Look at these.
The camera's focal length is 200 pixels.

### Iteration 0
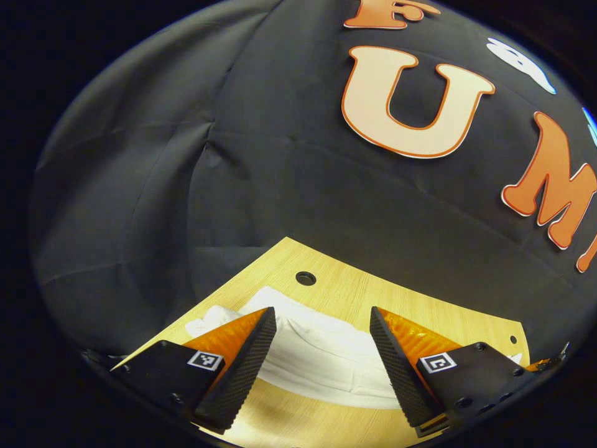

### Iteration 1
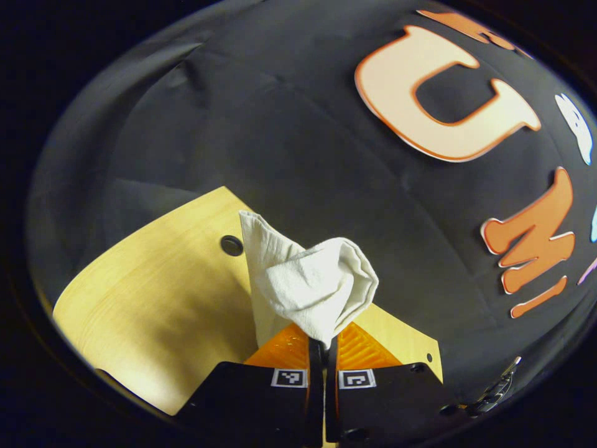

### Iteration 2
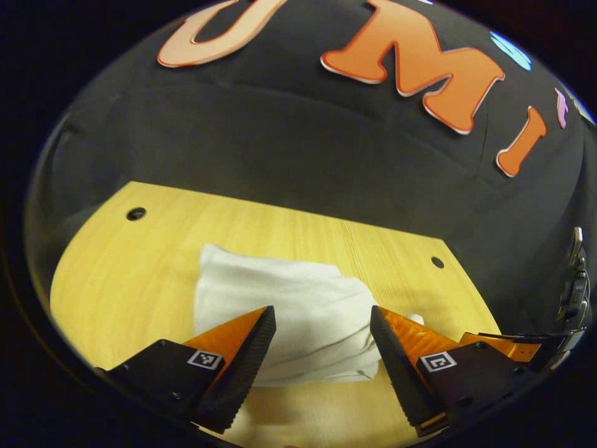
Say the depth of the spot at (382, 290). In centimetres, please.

around 31.8 cm

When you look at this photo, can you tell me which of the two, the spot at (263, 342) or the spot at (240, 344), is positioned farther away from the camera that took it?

the spot at (263, 342)

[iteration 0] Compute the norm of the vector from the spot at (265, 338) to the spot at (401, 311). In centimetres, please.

around 39.5 cm

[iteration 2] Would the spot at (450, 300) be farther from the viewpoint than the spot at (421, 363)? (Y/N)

Y

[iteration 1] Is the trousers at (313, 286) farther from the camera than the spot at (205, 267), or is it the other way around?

the spot at (205, 267)

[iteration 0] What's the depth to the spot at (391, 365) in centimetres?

around 7.3 cm

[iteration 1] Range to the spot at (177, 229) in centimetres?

around 36.3 cm

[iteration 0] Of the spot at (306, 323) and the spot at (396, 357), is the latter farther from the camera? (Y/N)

N

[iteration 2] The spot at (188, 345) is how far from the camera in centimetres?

around 6.9 cm

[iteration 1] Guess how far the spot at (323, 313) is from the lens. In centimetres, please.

around 9.7 cm

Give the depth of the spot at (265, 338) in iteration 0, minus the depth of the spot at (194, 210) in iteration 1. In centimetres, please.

-32.1 cm

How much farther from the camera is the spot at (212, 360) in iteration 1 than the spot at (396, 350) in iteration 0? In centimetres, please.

16.0 cm

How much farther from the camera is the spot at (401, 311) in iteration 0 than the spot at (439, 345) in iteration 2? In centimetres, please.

31.0 cm

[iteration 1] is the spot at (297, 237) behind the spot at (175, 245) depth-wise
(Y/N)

Y

